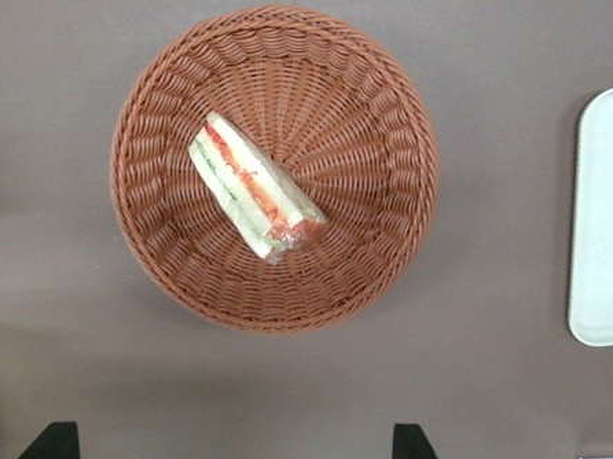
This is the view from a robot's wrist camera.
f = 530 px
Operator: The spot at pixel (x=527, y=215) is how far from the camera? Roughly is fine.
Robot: 55cm
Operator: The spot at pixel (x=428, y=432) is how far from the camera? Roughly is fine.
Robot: 61cm
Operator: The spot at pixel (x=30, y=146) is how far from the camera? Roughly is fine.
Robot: 52cm
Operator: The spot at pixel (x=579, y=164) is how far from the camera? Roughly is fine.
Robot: 53cm
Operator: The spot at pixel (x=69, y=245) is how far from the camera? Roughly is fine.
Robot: 55cm
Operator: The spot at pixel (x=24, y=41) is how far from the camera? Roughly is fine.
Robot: 50cm
